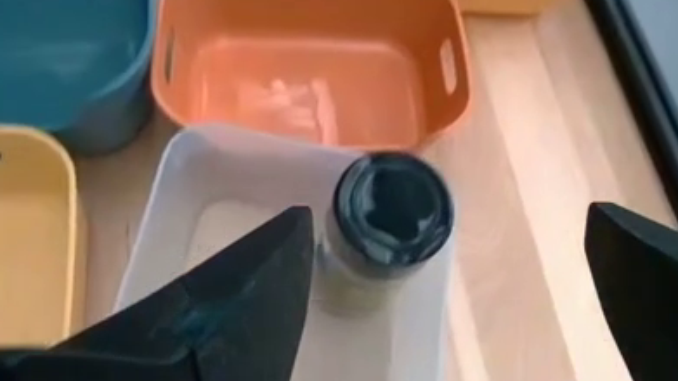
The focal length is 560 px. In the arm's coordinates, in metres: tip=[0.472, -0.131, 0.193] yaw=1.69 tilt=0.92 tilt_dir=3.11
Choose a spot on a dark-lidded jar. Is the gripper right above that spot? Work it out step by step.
Dark-lidded jar: pixel (391, 219)
Where the gripper would land: (337, 376)
Offset right in the image ~ 0.005 m
Offset up in the image ~ 0.039 m
Image right, in the arm's axes = (cos(yaw), sin(yaw)) = (cos(1.69), sin(1.69)) = (-0.119, 0.993)
Image up, in the arm's axes = (-sin(yaw), cos(yaw)) = (-0.993, -0.119)
Move = offset right * image right + offset up * image up = 0.005 * (-0.119, 0.993) + 0.039 * (-0.993, -0.119) = (-0.039, 0.000) m
Target = tip + move = (0.472, -0.131) + (-0.039, 0.000) = (0.433, -0.131) m
Length of the move = sqrt((-0.039)**2 + 0.000**2) = 0.039 m
Lined up (within 0.02 m)? 0.039 >= 0.02, so no
